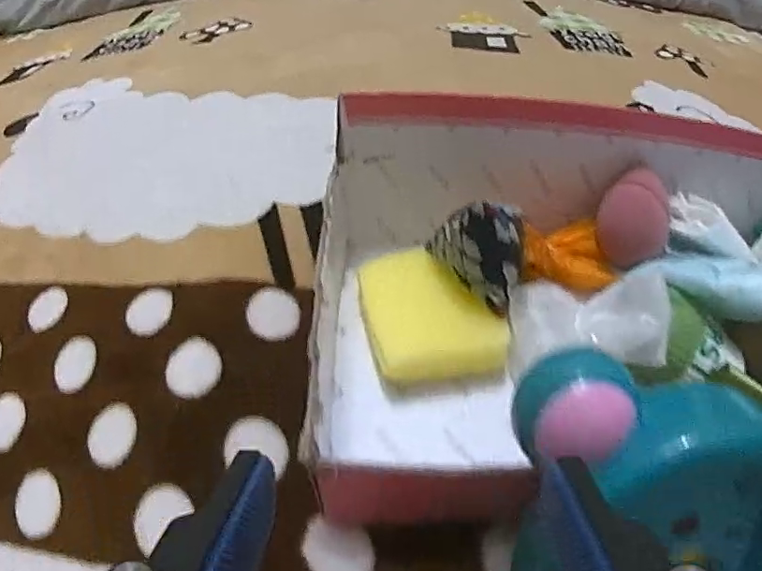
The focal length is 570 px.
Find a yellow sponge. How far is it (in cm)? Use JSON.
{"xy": [426, 326], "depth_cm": 24.2}
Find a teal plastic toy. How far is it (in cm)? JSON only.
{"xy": [691, 461], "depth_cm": 12.5}
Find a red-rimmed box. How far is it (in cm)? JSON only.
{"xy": [441, 436], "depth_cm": 23.0}
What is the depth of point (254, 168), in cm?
36.5
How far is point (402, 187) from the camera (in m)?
0.29
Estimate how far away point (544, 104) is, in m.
0.25
